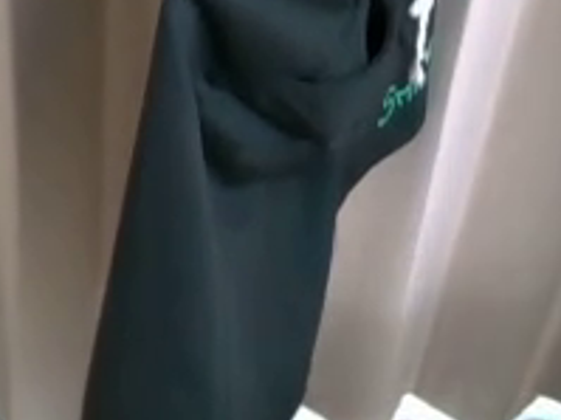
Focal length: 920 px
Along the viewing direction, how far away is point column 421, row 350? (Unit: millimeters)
1309 millimeters
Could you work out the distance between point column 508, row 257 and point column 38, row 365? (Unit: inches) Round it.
24 inches
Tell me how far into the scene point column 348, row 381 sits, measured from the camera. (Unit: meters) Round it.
1.27 meters
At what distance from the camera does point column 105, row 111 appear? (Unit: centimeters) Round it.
89 centimeters
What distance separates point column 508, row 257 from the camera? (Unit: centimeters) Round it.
116 centimeters
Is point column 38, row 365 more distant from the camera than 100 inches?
No
